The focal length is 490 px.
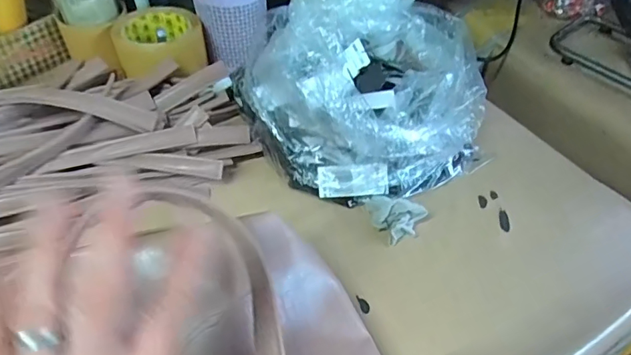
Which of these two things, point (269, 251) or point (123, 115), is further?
point (123, 115)

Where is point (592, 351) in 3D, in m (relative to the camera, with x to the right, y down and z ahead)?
(0.242, 0.152, 0.403)

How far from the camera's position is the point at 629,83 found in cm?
69.3

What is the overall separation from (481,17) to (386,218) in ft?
1.693

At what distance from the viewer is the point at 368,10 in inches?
21.79

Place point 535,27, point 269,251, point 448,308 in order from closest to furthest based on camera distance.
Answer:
point 269,251, point 448,308, point 535,27

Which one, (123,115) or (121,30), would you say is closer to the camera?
(123,115)

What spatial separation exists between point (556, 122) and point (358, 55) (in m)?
0.362

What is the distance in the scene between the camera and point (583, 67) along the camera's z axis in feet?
2.339

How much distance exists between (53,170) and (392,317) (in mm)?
347

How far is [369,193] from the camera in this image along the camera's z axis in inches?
19.28

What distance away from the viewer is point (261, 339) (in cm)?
30.1

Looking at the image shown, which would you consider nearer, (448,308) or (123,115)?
(448,308)

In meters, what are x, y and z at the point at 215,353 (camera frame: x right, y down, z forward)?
(-0.068, 0.120, 0.331)

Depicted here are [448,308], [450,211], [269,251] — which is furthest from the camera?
[450,211]

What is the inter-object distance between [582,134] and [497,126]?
0.664ft

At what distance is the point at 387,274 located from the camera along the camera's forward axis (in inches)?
17.76

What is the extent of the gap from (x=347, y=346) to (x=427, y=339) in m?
0.095

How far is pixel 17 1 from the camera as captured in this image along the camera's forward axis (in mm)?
616

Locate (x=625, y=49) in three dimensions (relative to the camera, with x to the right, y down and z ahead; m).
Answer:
(0.499, -0.207, 0.758)

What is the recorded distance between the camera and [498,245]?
1.535 feet

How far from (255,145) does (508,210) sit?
0.278 m

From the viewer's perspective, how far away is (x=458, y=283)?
17.65 inches
